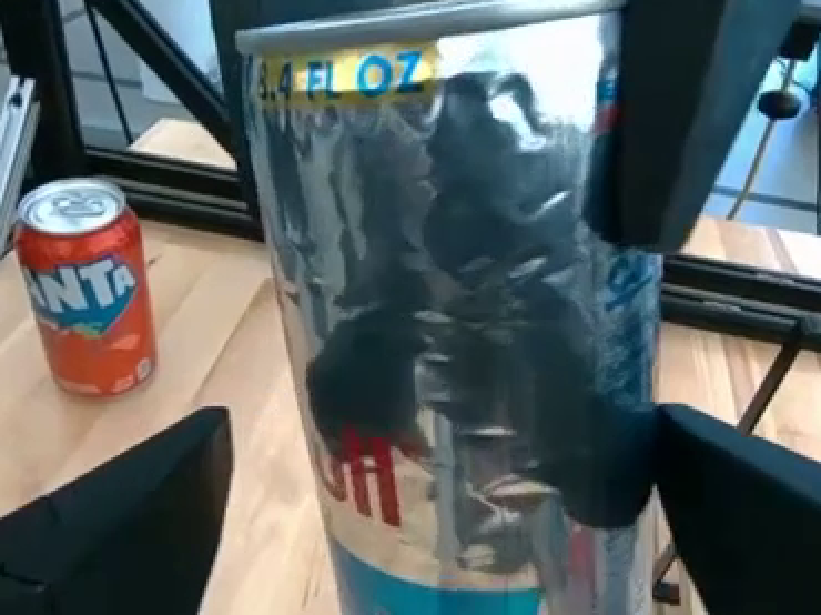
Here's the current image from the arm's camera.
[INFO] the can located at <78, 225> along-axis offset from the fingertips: 27.1cm.
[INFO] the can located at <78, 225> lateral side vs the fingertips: Left.
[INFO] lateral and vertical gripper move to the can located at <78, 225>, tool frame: Left 17.1cm / down 3.6cm.
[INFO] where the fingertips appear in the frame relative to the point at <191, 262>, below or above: Below.
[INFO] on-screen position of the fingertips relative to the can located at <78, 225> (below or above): Below.
